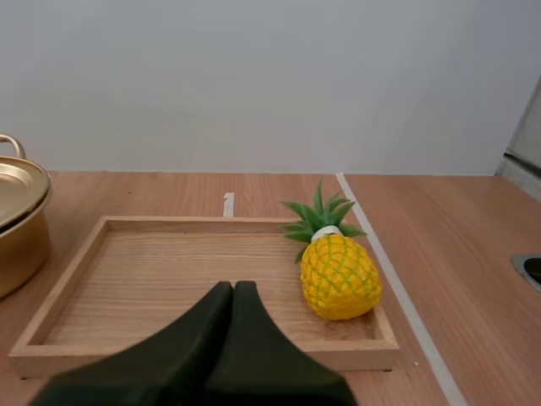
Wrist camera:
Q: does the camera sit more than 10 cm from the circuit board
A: Circuit board not visible
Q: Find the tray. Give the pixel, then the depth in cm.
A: (x=169, y=278), 29.4 cm
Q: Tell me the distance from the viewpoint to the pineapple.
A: 23.4 cm
